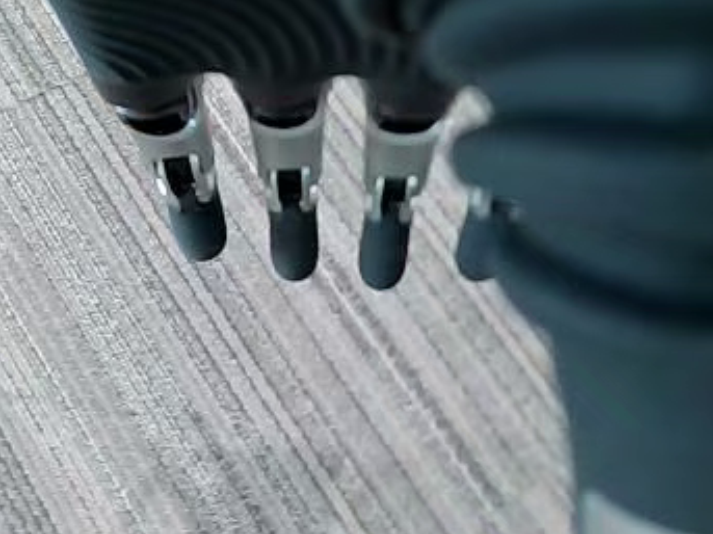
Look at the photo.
| point (x=240, y=337) vs point (x=635, y=321) depth delta | 37.3 cm |
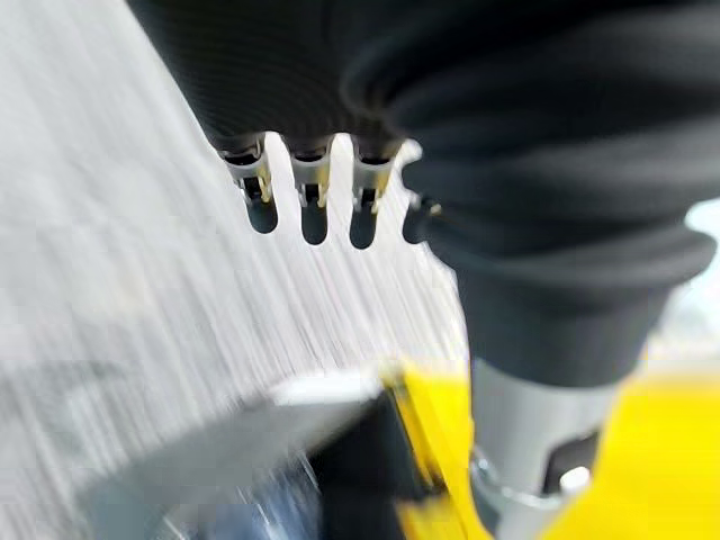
| point (x=114, y=168) vs point (x=30, y=323) depth delta | 10.6 cm |
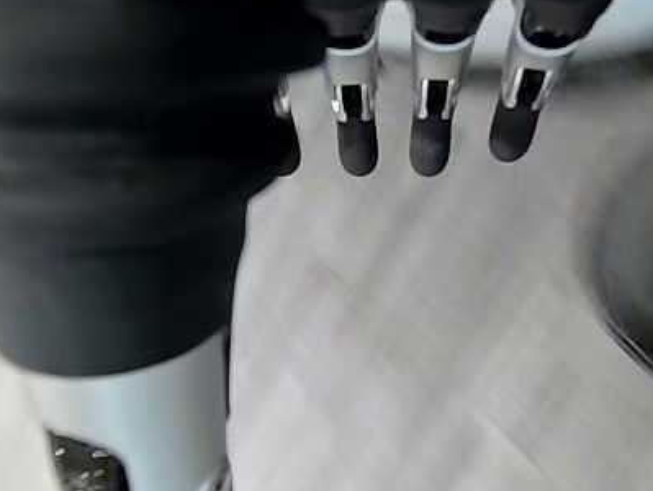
| point (x=570, y=300) vs point (x=27, y=300) depth delta | 57.7 cm |
